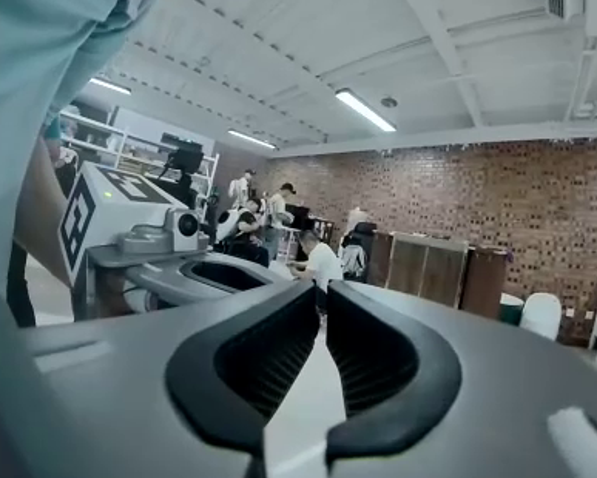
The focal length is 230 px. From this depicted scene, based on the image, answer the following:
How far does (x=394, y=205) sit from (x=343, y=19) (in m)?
2.731

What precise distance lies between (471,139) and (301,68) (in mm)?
2520

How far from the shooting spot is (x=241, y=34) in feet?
6.031

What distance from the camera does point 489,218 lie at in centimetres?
240.3

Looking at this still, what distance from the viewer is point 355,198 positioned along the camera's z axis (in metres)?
4.050

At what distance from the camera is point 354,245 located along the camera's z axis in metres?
2.928

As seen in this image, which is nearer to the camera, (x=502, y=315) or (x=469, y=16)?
(x=469, y=16)

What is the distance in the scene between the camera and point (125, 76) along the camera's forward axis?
3.226m

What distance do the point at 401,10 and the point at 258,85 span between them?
7.934ft

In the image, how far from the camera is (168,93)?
12.425 feet

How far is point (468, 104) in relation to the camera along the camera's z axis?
2012 millimetres

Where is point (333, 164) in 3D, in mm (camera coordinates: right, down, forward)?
(712, -1495, 4490)

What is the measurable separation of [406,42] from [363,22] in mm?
476

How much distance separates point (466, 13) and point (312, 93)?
2254 millimetres

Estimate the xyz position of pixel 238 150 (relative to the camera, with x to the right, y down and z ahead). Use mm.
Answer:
(-1631, -2270, 5767)

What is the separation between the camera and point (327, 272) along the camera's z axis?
2318mm

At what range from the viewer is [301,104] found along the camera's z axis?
334.4cm

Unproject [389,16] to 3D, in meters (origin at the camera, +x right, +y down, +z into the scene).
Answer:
(0.741, -1.799, 1.257)

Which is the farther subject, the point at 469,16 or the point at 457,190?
the point at 457,190

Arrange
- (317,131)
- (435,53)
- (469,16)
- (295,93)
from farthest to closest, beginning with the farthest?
(317,131) > (295,93) > (435,53) > (469,16)

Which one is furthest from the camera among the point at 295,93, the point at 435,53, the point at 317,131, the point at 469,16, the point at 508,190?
the point at 317,131

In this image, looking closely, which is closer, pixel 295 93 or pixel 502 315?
pixel 502 315

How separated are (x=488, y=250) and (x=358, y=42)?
2262 mm
